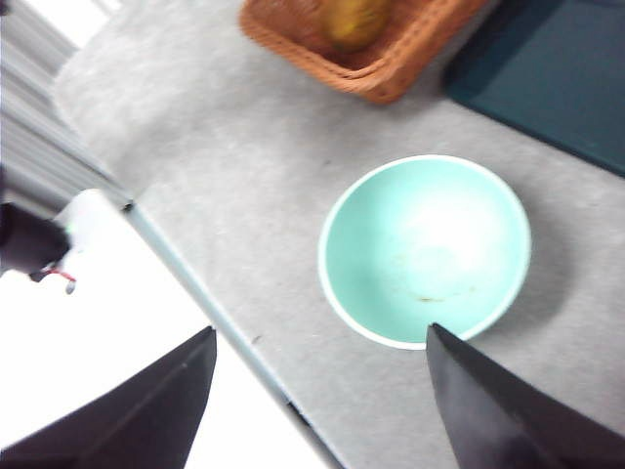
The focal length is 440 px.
* **fingertip-to-bowl at (426, 241) distance:** 7.9 inches
* **side offset from the jaws to the wicker basket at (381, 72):** 1.7 inches to the right
* **the wicker basket up/down from approach axis (gripper frame):** 2.6 inches up
* **camera range to the wicker basket:** 12.2 inches
